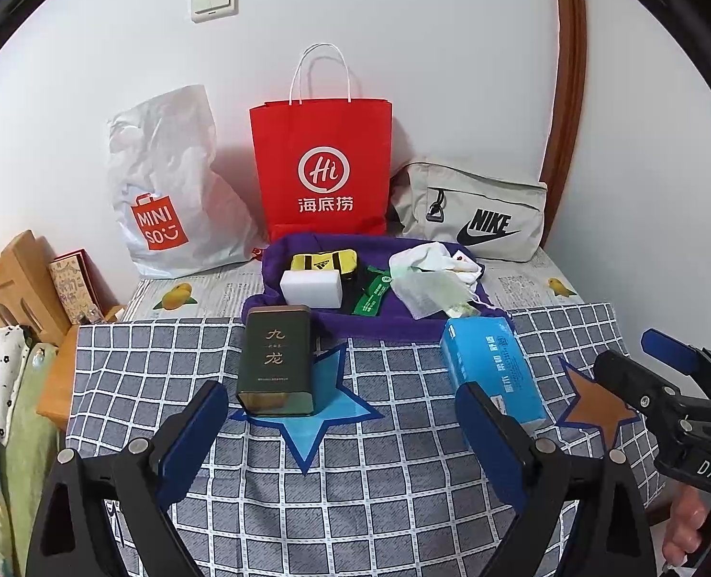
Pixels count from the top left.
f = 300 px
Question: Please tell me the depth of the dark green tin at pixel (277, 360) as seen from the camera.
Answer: 29.2 centimeters

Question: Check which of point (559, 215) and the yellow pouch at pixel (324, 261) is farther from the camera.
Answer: point (559, 215)

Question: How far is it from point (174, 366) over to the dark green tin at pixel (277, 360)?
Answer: 17.2 centimeters

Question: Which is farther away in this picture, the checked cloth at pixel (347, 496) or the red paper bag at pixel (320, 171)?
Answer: the red paper bag

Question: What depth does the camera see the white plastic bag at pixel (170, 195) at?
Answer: 35.5 centimeters

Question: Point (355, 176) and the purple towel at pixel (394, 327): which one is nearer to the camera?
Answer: the purple towel at pixel (394, 327)

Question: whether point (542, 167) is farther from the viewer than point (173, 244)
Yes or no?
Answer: yes

